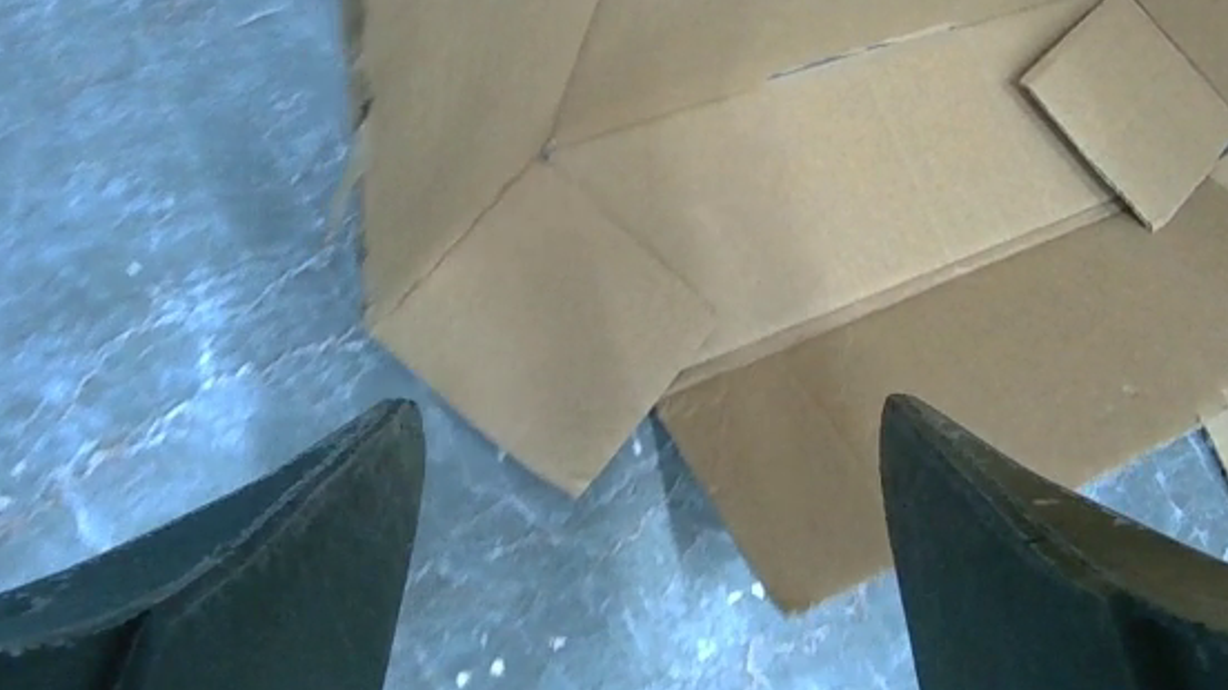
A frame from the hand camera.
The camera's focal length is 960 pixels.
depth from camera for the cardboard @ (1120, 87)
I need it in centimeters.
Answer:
From the lens, the cardboard @ (1120, 87) is about 26.4 centimeters away.
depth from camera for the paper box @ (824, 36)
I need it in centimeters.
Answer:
From the lens, the paper box @ (824, 36) is about 22.8 centimeters away.
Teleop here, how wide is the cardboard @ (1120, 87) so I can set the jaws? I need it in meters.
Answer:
Width-wise, the cardboard @ (1120, 87) comes in at 0.055 meters.
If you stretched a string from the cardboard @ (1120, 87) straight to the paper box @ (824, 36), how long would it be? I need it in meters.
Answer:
The straight-line distance between the cardboard @ (1120, 87) and the paper box @ (824, 36) is 0.096 meters.
